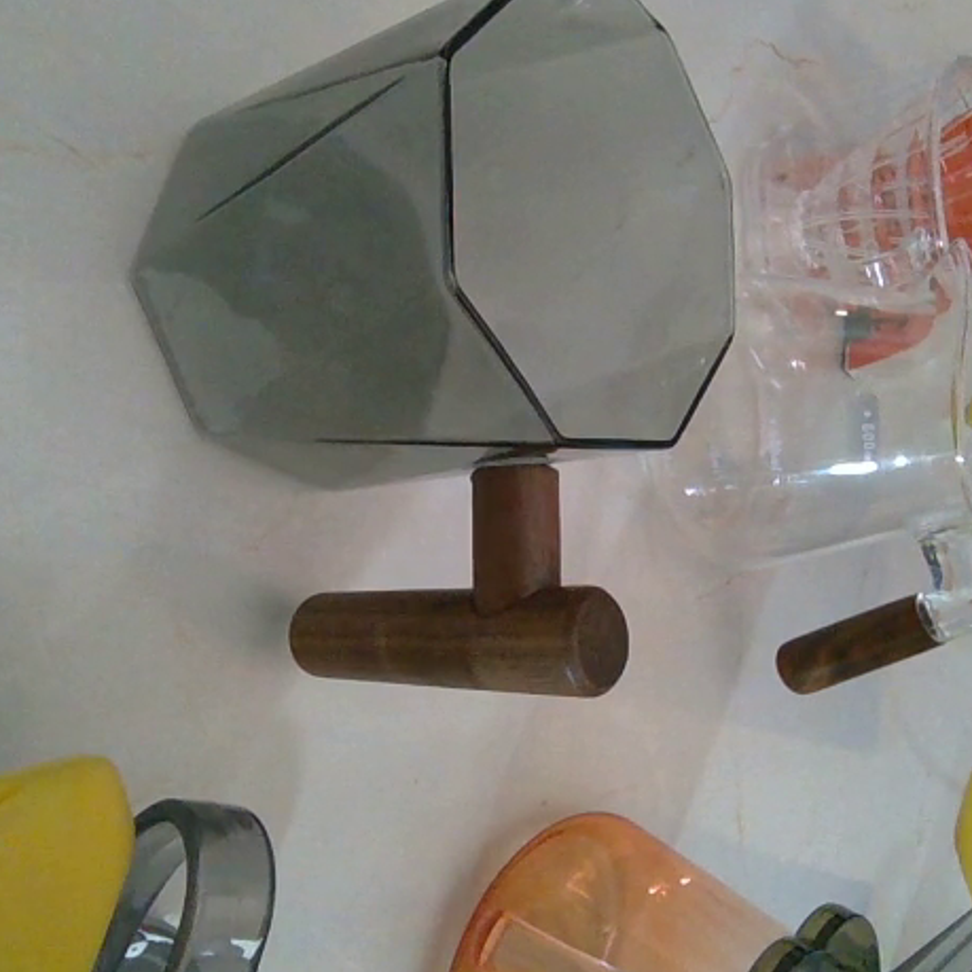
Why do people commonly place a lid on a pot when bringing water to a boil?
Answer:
A lid traps heat and steam, so the water boils sooner.
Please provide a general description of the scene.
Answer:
Several transparent vessels and colourful items rest on a pale surface with faint markings. They include a smoky faceted container, clear glassware at the right and a translucent orange object near the bottom. Parts of yellow objects are also visible at the edges.
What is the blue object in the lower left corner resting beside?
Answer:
The object there is yellow, not blue; it is beside a smoky grey transparent ring-shaped piece.
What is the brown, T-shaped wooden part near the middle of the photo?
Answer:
A handle
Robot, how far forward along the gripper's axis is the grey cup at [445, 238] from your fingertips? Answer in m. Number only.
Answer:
0.05
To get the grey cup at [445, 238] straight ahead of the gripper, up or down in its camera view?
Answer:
up
